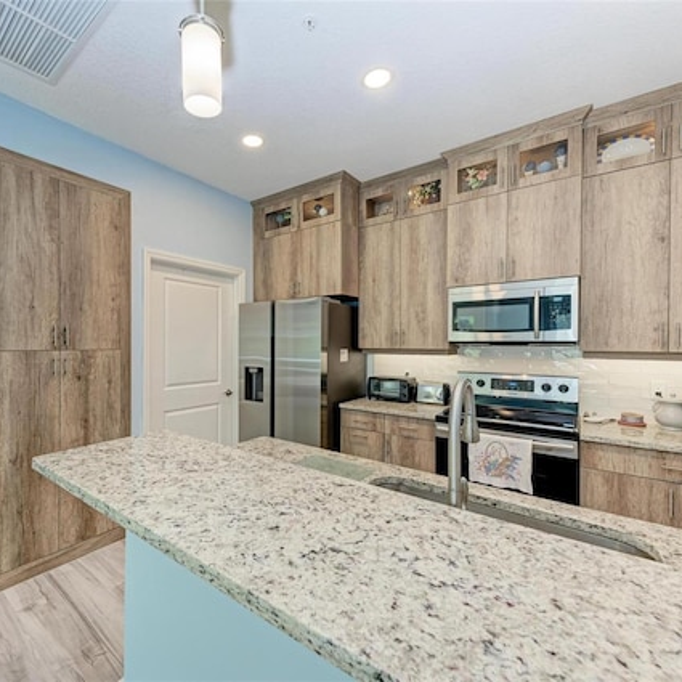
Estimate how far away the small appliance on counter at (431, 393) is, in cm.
330.3
